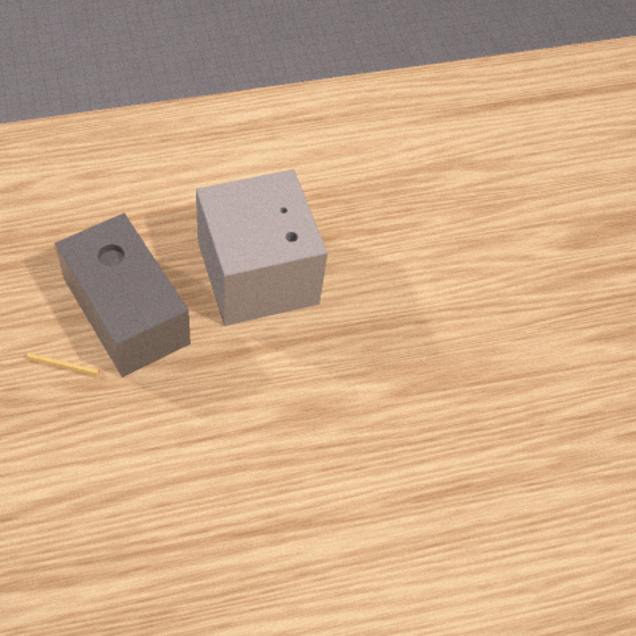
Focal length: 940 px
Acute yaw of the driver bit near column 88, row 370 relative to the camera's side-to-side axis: 12°
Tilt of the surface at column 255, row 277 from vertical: 0°
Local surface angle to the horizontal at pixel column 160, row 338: 90°
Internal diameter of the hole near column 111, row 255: 0.6 inches
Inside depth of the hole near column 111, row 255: 0.2 inches
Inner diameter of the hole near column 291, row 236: 0.3 inches
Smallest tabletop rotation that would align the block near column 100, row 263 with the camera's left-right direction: 57°
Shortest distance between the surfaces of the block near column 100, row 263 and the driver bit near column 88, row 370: 0.4 inches
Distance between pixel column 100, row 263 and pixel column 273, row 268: 3.8 inches
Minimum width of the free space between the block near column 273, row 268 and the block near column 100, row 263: 0.9 inches
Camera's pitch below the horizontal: 58°
